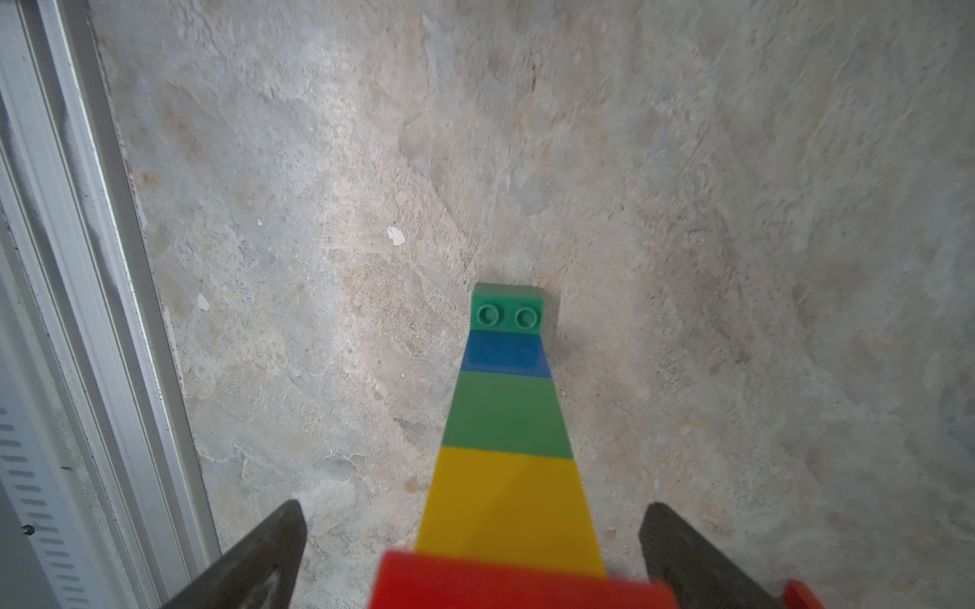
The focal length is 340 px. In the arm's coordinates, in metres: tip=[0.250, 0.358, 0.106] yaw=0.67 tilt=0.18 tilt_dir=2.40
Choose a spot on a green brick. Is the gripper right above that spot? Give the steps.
Green brick: at (506, 307)
Going straight down, the gripper lands at: (482, 370)
Error right in the picture ≈ 0.010 m
Error up in the picture ≈ 0.037 m
Picture right, in the arm's axes = (cos(yaw), sin(yaw)) = (cos(0.67), sin(0.67)) = (0.784, 0.621)
Picture up, in the arm's axes = (-sin(yaw), cos(yaw)) = (-0.621, 0.784)
Move = error right × picture right + error up × picture up = 0.010 × (0.784, 0.621) + 0.037 × (-0.621, 0.784) = (-0.015, 0.035) m
New position = tip + move = (0.250, 0.358) + (-0.015, 0.035) = (0.235, 0.393) m
Distance to move = √((-0.015)² + 0.035²) = 0.038 m
Lined up (within 0.02 m)? 0.038 ≥ 0.02, so no
